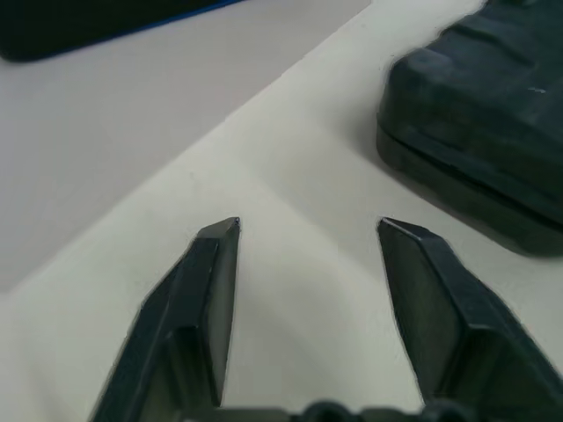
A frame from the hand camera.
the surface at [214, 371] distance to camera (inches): 2.6
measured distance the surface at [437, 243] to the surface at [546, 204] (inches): 4.1
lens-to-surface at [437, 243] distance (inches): 3.0
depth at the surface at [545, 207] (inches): 5.7
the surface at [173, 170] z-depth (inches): 8.2
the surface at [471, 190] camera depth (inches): 6.5
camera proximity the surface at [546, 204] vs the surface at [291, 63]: surface at [546, 204]
